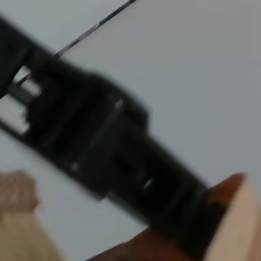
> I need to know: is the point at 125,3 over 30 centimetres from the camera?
Yes
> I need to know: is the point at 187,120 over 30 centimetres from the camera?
Yes
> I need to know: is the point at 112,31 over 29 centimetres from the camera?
Yes
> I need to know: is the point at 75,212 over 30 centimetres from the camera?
Yes
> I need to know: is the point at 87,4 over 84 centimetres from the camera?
No
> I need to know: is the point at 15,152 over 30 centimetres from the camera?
Yes
